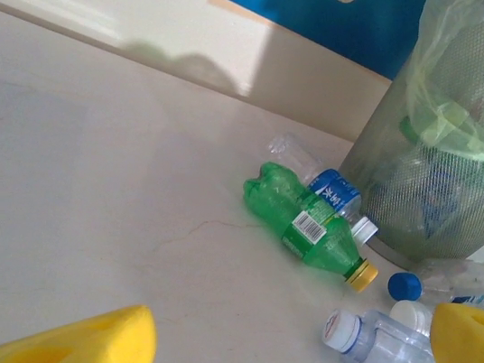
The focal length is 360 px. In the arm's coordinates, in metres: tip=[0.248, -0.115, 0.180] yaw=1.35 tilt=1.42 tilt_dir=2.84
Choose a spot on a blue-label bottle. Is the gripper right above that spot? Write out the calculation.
Blue-label bottle: at (333, 191)
Spot straight below the gripper: below the image
Error right in the image ≈ 0.111 m
Error up in the image ≈ 0.264 m
Image right, in the arm's axes = (cos(yaw), sin(yaw)) = (cos(1.35), sin(1.35)) = (0.219, 0.976)
Image up, in the arm's axes = (-sin(yaw), cos(yaw)) = (-0.976, 0.219)
Move = error right * image right + error up * image up = 0.111 * (0.219, 0.976) + 0.264 * (-0.976, 0.219) = (-0.233, 0.166) m
Goal = tip + move = (0.248, -0.115) + (-0.233, 0.166) = (0.015, 0.051) m
Distance to move = sqrt((-0.233)^2 + 0.166^2) = 0.286 m
Lined up (within 0.02 m)? 0.286 >= 0.02, so no
